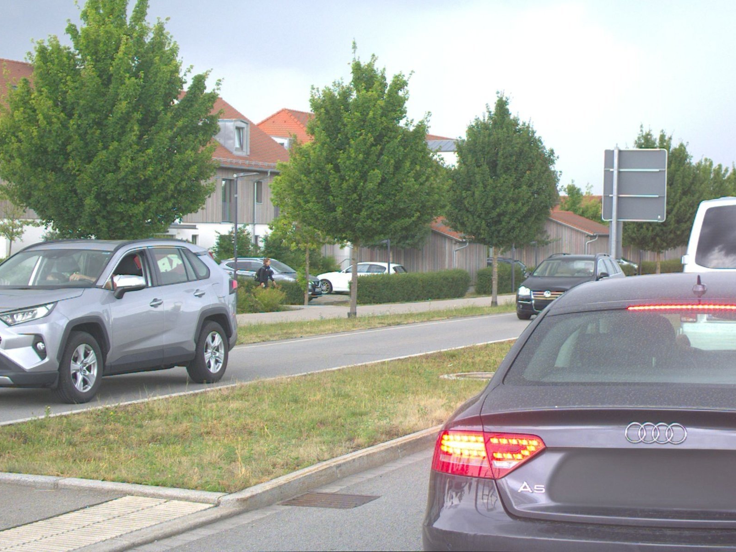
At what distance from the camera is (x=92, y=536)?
330 inches

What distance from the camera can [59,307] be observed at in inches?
601

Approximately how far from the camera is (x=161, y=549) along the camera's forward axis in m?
8.20

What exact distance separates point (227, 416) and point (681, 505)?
338 inches

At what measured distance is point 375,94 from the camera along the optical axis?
40556 millimetres

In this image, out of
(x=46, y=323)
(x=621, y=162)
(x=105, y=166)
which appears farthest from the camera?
(x=621, y=162)

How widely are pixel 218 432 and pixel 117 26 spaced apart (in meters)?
19.5

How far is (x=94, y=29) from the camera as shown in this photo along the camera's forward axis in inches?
1207

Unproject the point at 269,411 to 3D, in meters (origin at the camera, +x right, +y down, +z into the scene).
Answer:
(-0.87, 1.18, 13.87)

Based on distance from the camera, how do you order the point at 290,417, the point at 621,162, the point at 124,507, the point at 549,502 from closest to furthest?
the point at 549,502, the point at 124,507, the point at 290,417, the point at 621,162

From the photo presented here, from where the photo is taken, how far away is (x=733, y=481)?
15.5 ft

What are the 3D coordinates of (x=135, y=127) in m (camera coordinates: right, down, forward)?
(-4.33, -2.75, 29.42)

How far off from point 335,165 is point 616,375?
3552 centimetres

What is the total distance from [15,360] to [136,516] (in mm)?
6376

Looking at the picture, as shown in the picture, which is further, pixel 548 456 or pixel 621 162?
pixel 621 162

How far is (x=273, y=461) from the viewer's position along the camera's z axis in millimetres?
10762

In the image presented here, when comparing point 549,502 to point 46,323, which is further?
point 46,323

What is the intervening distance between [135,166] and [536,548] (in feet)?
80.7

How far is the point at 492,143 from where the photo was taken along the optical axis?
171 feet

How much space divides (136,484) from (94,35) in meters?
22.1

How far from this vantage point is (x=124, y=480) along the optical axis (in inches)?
384

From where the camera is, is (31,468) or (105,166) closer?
(31,468)

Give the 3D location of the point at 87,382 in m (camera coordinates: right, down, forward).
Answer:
(-2.74, 1.04, 15.42)
